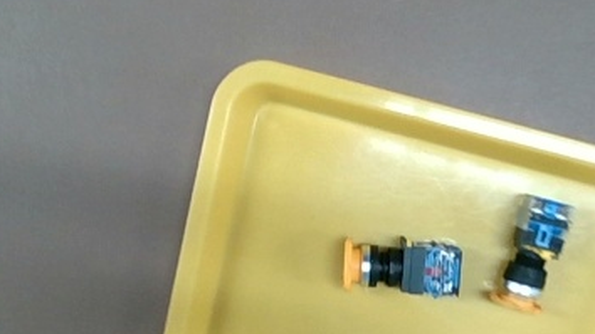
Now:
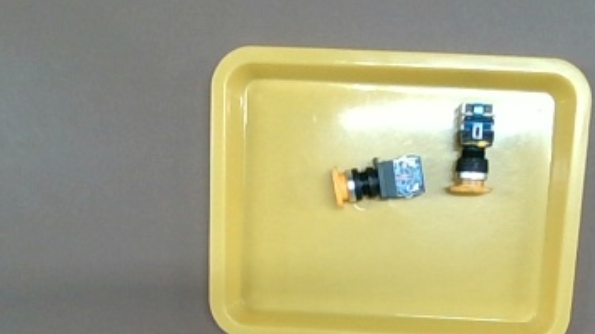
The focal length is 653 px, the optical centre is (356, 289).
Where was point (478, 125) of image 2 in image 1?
[546, 228]
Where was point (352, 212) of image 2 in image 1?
[360, 296]
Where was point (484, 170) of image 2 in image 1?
[540, 285]
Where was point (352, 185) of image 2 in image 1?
[367, 267]
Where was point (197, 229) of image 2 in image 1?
[161, 273]
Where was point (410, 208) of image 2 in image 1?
[435, 308]
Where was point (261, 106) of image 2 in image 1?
[272, 137]
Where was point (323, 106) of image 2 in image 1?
[352, 155]
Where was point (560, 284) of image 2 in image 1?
out of view
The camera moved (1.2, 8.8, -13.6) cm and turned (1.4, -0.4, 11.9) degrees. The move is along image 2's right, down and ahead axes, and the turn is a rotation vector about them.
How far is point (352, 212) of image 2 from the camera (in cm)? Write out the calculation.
Match in image 1: (360, 296)
Lens distortion: small
Without the rotation = (360, 296) rotated by (-1.4, 0.4, -11.9) degrees = (368, 310)
Disparity in y = 310 - 212 = 98 px
Pixels from centre = 310 - 289 = 21 px
Depth = (focal length × move down - pixels from centre × move ahead) / disparity = (653 × 8.8 - 21 × (-13.6)) / 98 = (5746.4 - (-285.6)) / 98 = 6032 / 98 = 61.6 cm
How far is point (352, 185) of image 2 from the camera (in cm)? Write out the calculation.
Match in image 1: (367, 267)
Lens distortion: small
Without the rotation = (367, 267) rotated by (-1.4, 0.4, -11.9) degrees = (368, 281)
Disparity in y = 281 - 185 = 96 px
Pixels from centre = 281 - 289 = -8 px
Depth = (focal length × move down - pixels from centre × move ahead) / disparity = (653 × 8.8 - (-8) × (-13.6)) / 96 = (5746.4 - 108.8) / 96 = 5637.6 / 96 = 58.7 cm
